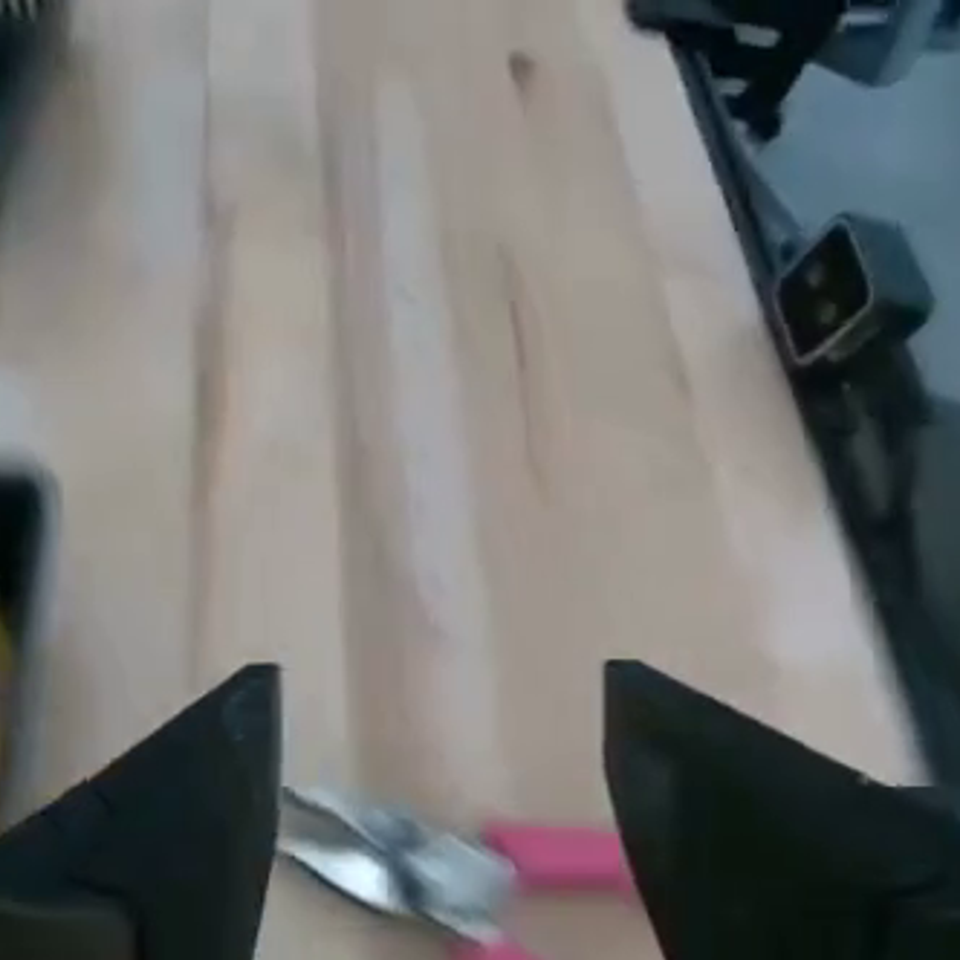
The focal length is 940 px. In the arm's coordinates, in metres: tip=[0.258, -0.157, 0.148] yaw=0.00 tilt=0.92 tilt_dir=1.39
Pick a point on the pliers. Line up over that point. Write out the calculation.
Pliers: pixel (435, 877)
Going straight down, the gripper lands at: (251, 922)
Gap right in the image ≈ 0.047 m
Gap up in the image ≈ 0.011 m
Image right, in the arm's axes = (cos(yaw), sin(yaw)) = (cos(0.00), sin(0.00)) = (1.000, 0.000)
Image up, in the arm's axes = (-sin(yaw), cos(yaw)) = (0.000, 1.000)
Move = gap right * image right + gap up * image up = 0.047 * (1.000, 0.000) + 0.011 * (0.000, 1.000) = (0.047, 0.011) m
New position = tip + move = (0.258, -0.157) + (0.047, 0.011) = (0.305, -0.146) m
Length of the move = sqrt(0.047^2 + 0.011^2) = 0.048 m
Lined up before the move (within 0.02 m)? 0.048 >= 0.02, so no
